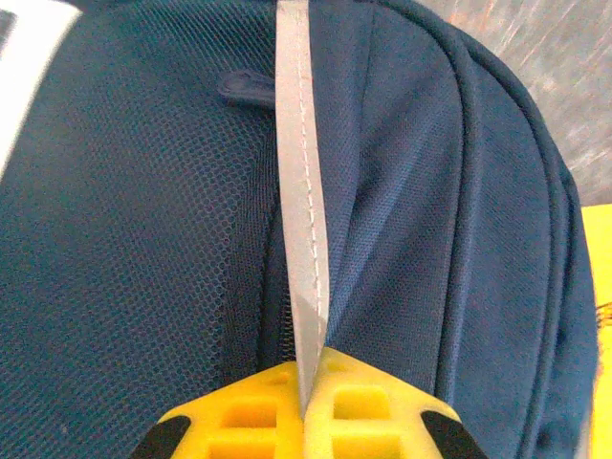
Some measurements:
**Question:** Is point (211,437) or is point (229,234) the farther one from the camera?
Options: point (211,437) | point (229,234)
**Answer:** point (229,234)

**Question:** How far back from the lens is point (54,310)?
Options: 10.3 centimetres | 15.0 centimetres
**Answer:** 10.3 centimetres

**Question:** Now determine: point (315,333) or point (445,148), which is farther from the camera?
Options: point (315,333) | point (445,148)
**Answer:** point (445,148)

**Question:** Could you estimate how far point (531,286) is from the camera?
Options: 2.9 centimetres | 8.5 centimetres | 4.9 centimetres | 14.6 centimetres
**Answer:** 14.6 centimetres

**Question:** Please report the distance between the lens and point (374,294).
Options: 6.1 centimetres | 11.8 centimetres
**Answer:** 11.8 centimetres

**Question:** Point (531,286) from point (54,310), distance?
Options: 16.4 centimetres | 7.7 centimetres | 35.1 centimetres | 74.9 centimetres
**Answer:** 16.4 centimetres

